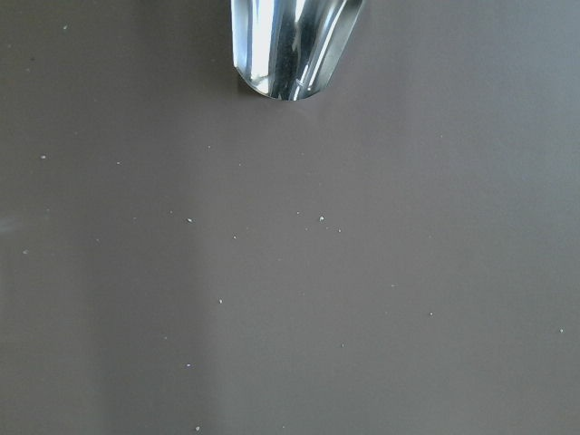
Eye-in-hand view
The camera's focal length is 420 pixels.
(1) depth from camera for the spot at pixel (166, 149)
Measure in cm.
Solution: The spot at pixel (166, 149) sits about 32.1 centimetres away.
(2) The spot at pixel (242, 137) from the spot at pixel (403, 124), distance (cm)?
Solution: approx 12.6 centimetres
(3) Need depth of the spot at pixel (338, 261) from the camera. Measure in cm.
Solution: Looks like 33.9 centimetres.
(4) Estimate the distance between the camera and the spot at pixel (242, 137). Measure in cm.
Solution: Looks like 32.3 centimetres.
